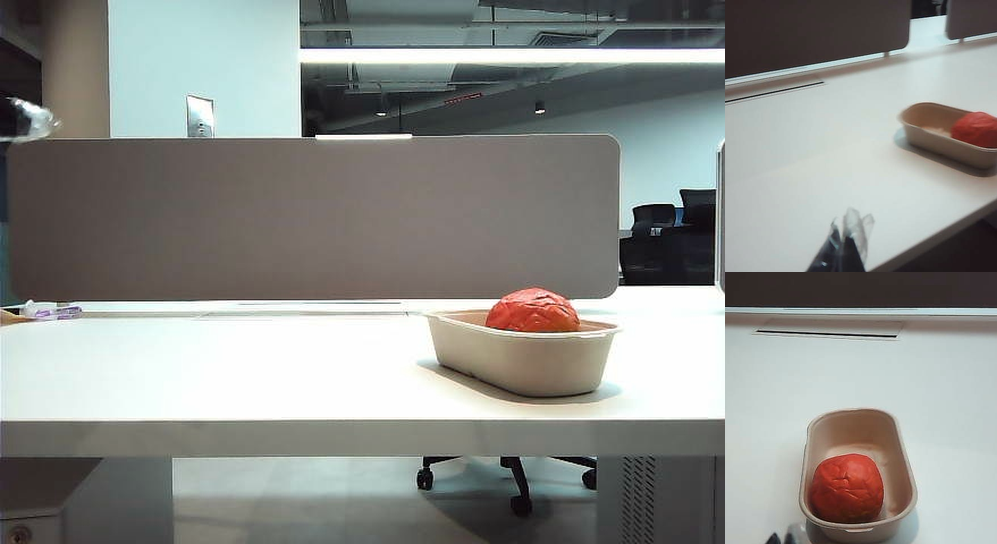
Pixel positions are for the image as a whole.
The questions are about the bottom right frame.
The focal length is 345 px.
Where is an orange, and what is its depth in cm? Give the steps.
Position in the image: (846, 488)
Edge pixels: (809, 488), (883, 488)
Size in the image = 883 - 809 = 74 px
Real size ~ 7.2 cm
Depth = focal length * real size / size in the image = 345 * 7.2 / 74 = 33.6 cm
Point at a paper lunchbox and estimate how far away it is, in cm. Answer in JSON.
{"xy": [900, 475], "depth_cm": 37.5}
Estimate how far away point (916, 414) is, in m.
0.513
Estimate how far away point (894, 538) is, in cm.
34.5
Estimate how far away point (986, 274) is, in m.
0.731
